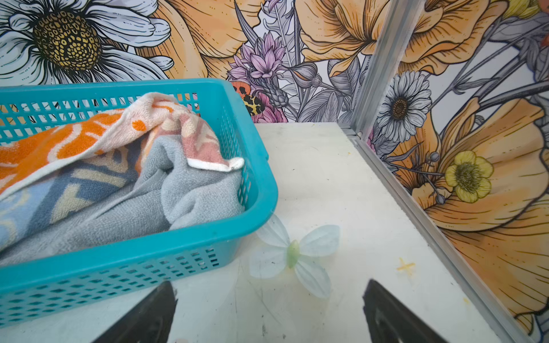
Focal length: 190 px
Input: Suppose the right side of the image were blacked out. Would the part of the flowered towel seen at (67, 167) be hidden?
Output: No.
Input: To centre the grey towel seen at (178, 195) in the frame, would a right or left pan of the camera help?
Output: Left.
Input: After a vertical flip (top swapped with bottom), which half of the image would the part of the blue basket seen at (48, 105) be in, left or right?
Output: Left.
